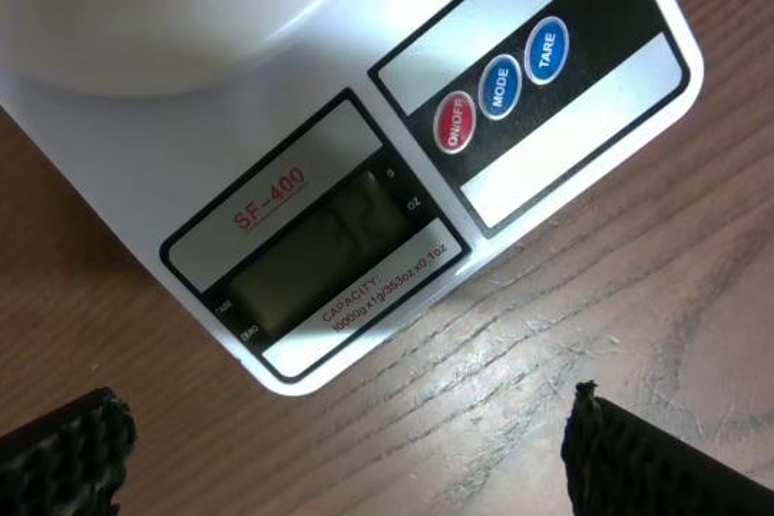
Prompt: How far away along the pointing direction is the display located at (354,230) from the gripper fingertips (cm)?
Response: Something like 4.8 cm.

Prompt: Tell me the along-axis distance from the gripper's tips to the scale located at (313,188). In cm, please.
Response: That'd be 4.9 cm.

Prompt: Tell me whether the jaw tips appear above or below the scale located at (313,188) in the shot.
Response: The jaw tips appear below the scale located at (313,188) in the shot.

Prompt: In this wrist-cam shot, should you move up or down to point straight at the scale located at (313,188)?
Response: Go up.

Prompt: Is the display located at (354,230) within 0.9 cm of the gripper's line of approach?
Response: No.

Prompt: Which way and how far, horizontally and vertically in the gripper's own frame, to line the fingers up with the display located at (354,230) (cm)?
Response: It's 0.1 cm to the right and 2.3 cm up.

